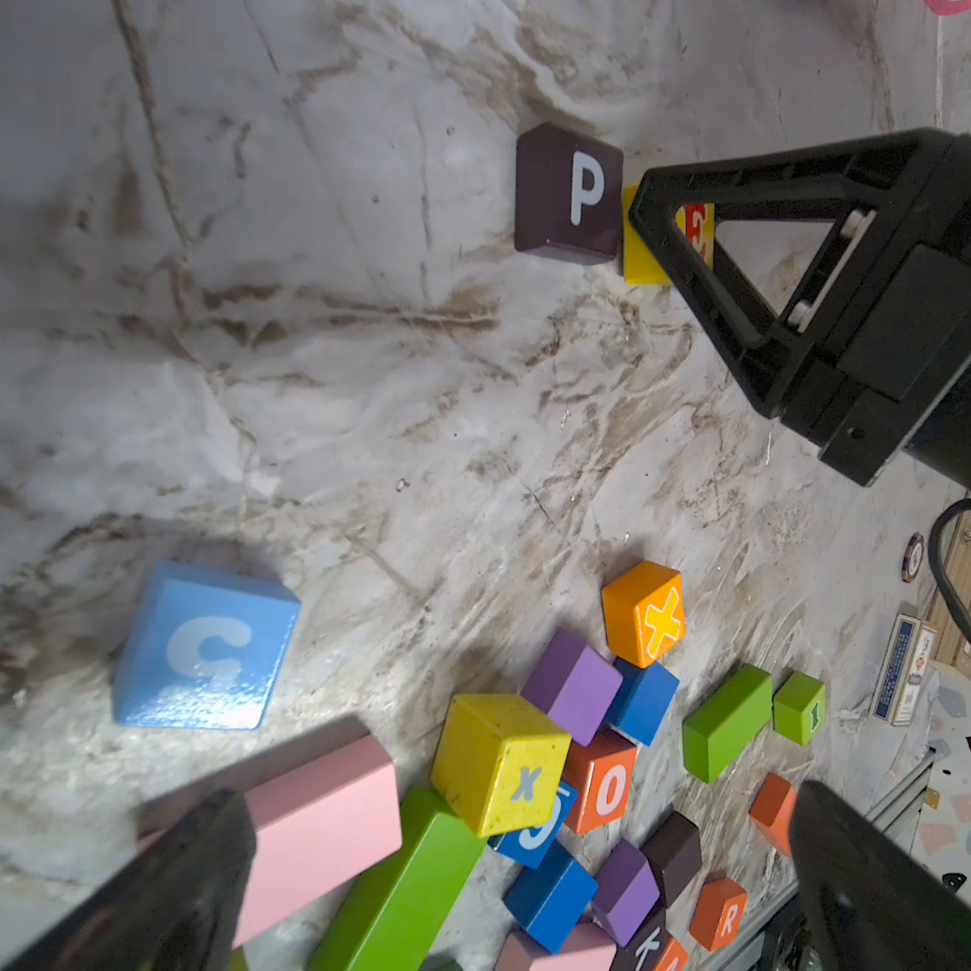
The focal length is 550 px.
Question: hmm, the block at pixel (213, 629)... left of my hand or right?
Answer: left

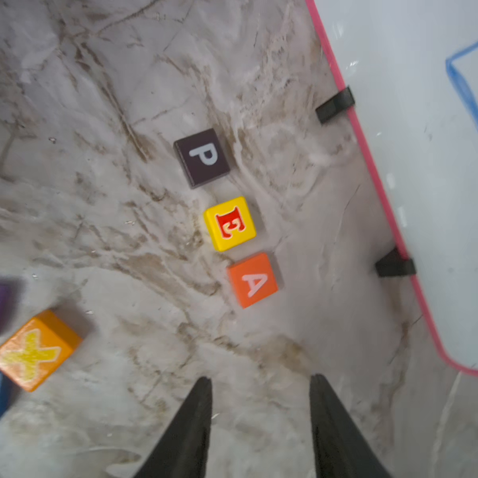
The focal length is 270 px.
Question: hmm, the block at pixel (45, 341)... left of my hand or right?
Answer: left

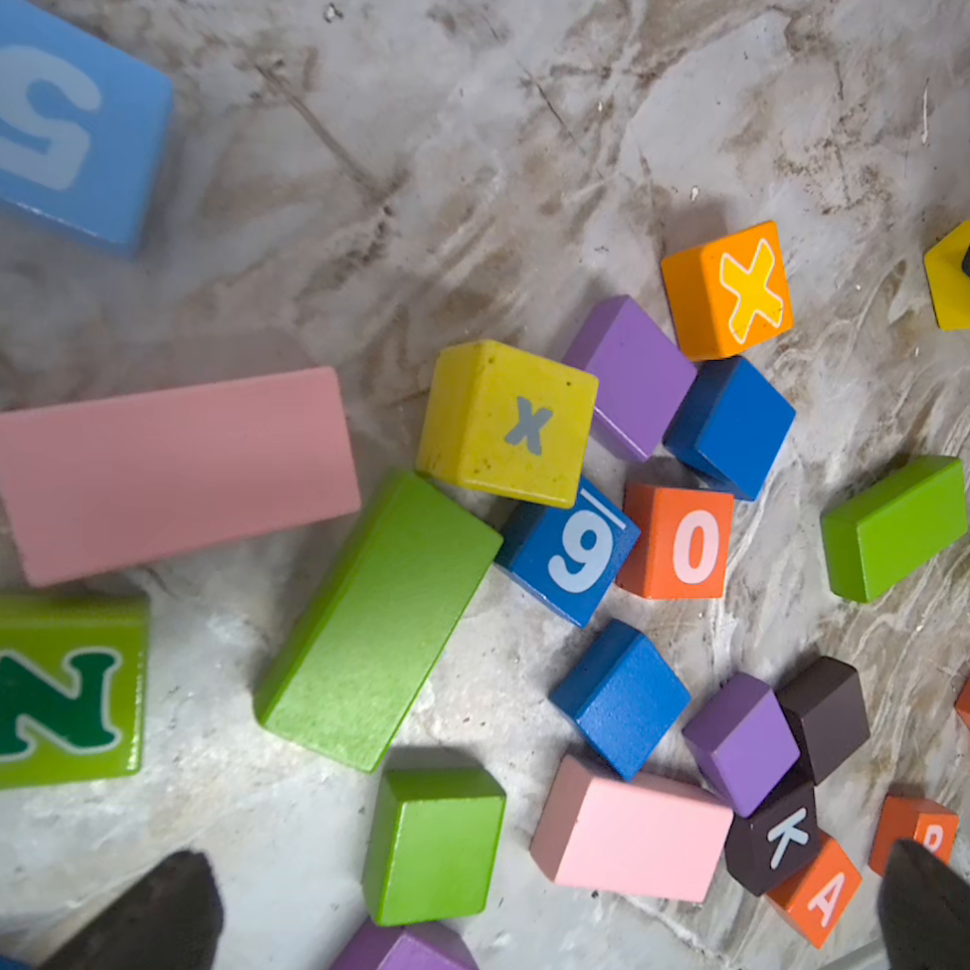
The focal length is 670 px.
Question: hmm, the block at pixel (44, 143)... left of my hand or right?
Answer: left

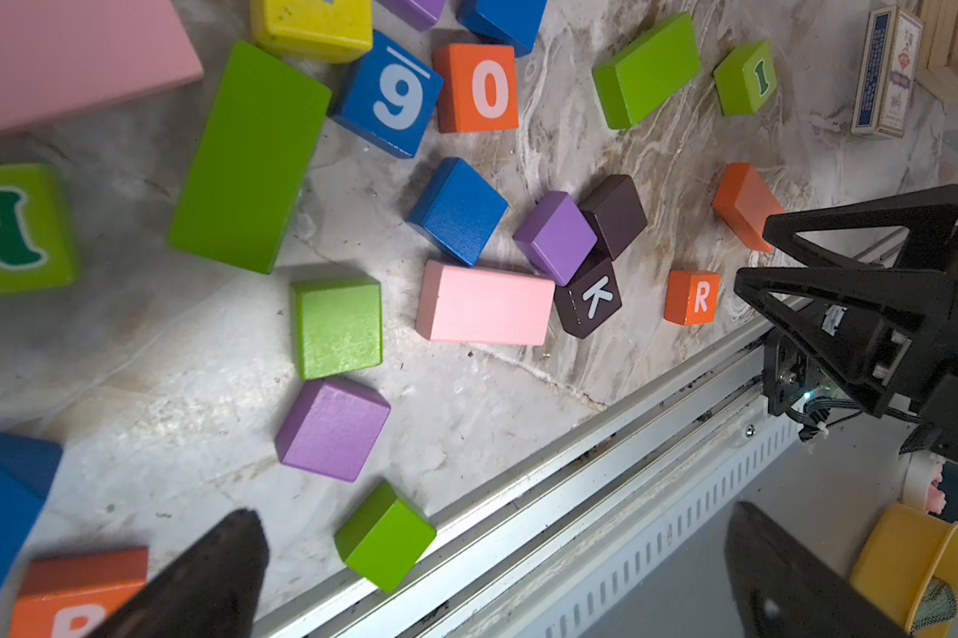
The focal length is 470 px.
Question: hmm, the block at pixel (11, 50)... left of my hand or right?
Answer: left

